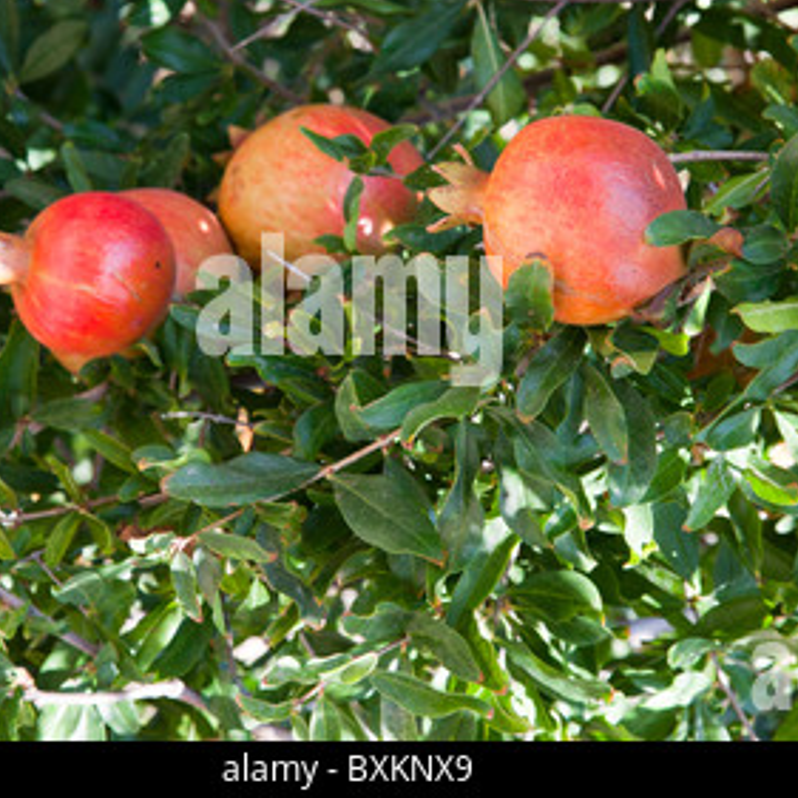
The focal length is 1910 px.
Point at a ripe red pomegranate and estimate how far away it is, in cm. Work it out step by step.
Location: (575, 211)
Edge pixels: (441, 166), (685, 265)
Size in pixels = sqrt((685 - 441)^2 + (265 - 166)^2) = 263 px
Actual size ≈ 10.2 cm
Depth = focal length * actual size / size in pixels = 1910 * 10.2 / 263 = 74.1 cm
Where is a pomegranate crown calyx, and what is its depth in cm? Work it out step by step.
Location: (458, 191)
Edge pixels: (452, 225), (467, 151)
Size in pixels = sqrt((467 - 452)^2 + (225 - 151)^2) = 76 px
Actual size ≈ 3.1 cm
Depth = focal length * actual size / size in pixels = 1910 * 3.1 / 76 = 77.9 cm
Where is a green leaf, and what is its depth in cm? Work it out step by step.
Location: (239, 478)
Edge pixels: (163, 489), (319, 469)
Size in pixels = sqrt((319 - 163)^2 + (489 - 469)^2) = 157 px
Actual size ≈ 6.4 cm
Depth = focal length * actual size / size in pixels = 1910 * 6.4 / 157 = 77.9 cm
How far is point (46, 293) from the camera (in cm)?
87.1
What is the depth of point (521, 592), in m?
0.82
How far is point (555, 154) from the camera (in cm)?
73.8
